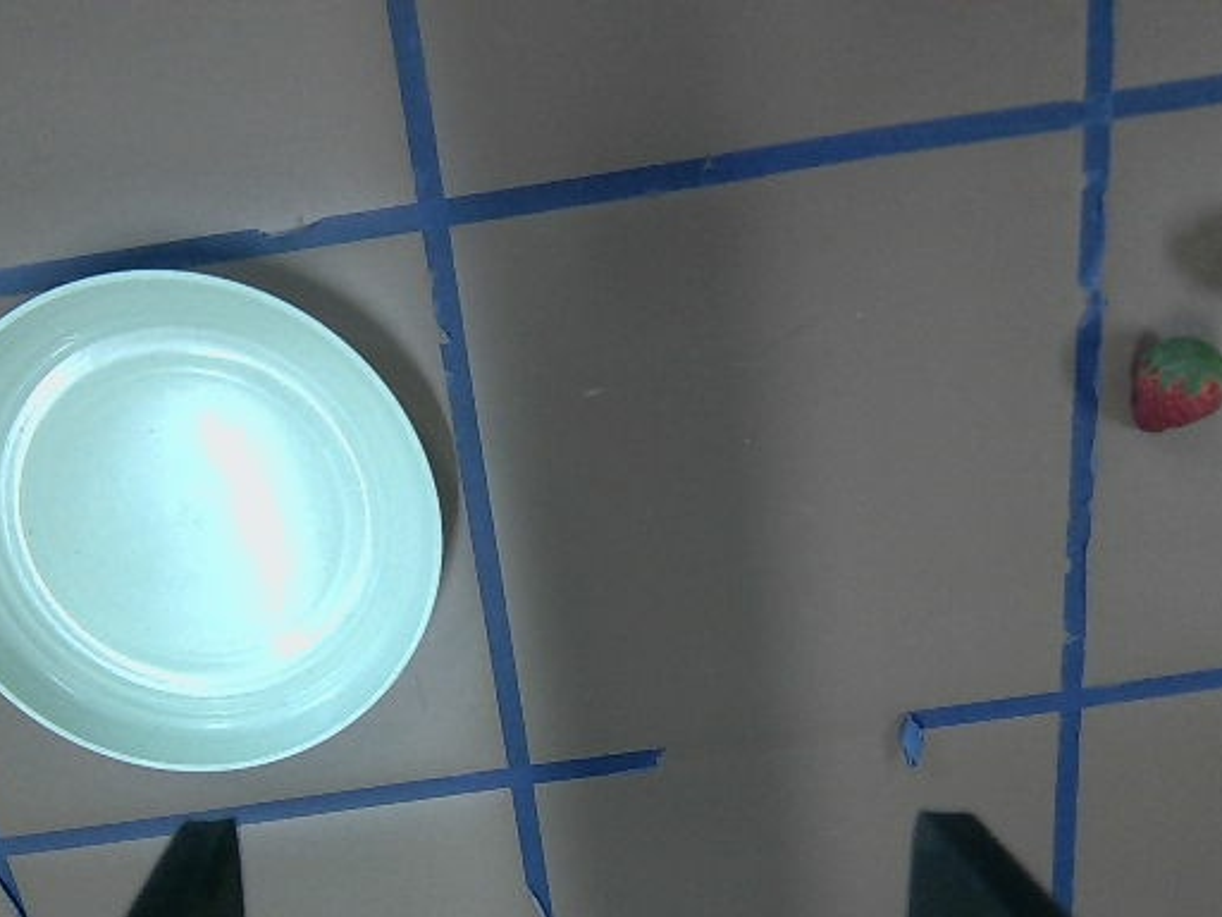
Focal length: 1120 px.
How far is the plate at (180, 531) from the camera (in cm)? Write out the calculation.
True size ≈ 19.6 cm
Edges: (176, 273), (176, 767)
Apparent size = 767 − 273 = 494 px
Depth = focal length × true size / apparent size = 1120 × 19.6 / 494 = 44.4 cm
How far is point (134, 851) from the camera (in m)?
0.497
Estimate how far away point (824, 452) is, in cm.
43.5
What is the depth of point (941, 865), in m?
0.135
